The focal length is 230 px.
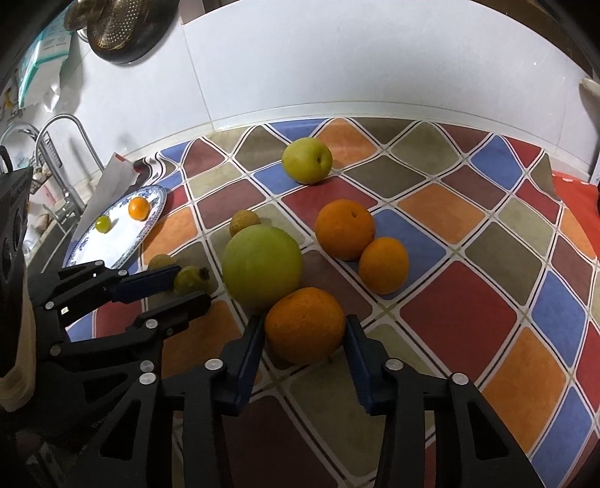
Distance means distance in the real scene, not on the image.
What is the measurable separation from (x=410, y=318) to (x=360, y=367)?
63 millimetres

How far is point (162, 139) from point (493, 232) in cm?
50.5

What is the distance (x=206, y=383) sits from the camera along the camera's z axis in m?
0.06

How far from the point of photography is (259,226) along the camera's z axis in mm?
126

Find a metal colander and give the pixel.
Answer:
(120, 26)

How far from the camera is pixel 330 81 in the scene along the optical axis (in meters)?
0.23

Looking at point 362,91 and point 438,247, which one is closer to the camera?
point 438,247

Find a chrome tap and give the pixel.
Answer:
(76,201)

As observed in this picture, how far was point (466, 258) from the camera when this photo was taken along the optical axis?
0.465 ft

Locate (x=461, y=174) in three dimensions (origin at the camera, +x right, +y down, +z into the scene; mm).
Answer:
(185, -98, 211)

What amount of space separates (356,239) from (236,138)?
0.824 feet

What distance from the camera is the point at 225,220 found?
0.701ft

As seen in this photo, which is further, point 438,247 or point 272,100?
point 272,100

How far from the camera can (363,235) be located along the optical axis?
14.0 cm

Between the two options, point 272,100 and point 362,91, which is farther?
point 272,100

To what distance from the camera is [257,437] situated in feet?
0.31

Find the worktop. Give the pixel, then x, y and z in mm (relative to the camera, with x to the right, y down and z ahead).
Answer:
(461, 307), at (101, 31, 120)

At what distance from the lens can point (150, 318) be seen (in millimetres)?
104

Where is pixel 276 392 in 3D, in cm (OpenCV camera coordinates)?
(-1.4, 7.2, 11.0)

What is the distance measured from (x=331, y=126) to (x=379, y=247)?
0.638 feet
